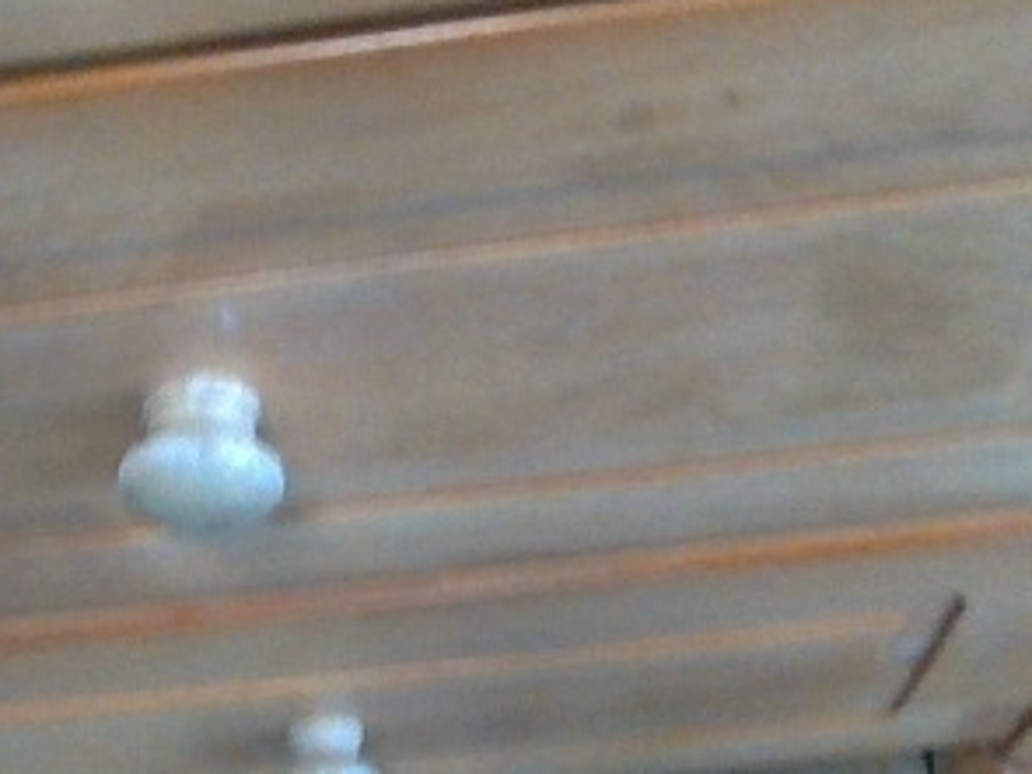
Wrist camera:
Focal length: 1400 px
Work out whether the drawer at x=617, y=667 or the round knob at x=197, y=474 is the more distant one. The drawer.
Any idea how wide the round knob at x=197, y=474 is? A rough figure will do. Around 2 centimeters.
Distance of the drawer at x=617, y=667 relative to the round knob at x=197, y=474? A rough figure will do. Around 15 centimeters.
